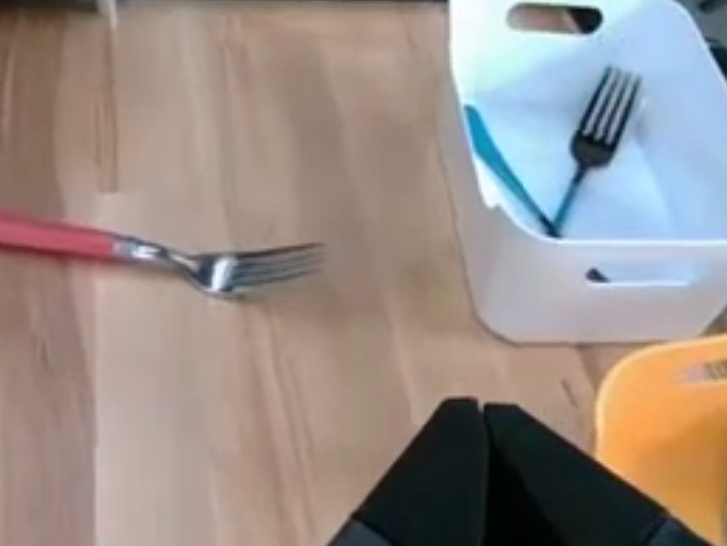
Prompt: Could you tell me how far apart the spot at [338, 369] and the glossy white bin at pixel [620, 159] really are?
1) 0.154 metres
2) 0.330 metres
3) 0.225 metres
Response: 3) 0.225 metres

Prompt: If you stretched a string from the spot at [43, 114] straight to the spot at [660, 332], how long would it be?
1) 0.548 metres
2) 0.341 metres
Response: 2) 0.341 metres

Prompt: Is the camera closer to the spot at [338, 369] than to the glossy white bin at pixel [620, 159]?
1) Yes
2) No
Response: 1) Yes

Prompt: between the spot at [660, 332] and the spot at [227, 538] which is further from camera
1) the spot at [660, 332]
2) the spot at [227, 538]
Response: 1) the spot at [660, 332]

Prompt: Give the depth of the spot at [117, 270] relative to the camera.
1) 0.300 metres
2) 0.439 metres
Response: 2) 0.439 metres

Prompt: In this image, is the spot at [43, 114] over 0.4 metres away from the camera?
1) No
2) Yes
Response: 2) Yes

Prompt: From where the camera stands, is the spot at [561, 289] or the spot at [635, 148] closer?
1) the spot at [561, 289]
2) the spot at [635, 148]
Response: 1) the spot at [561, 289]

